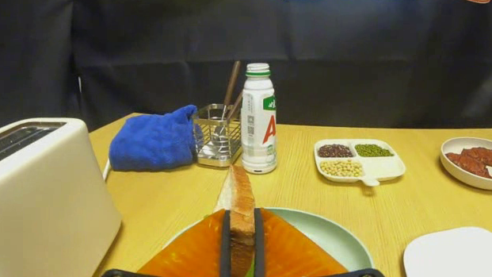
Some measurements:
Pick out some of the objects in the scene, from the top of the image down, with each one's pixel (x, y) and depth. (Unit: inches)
- white bottle: [258, 111]; 15.7 in
- blue towel: [145, 142]; 16.8 in
- wire utensil basket: [219, 145]; 17.6 in
- white divided dish: [376, 170]; 15.4 in

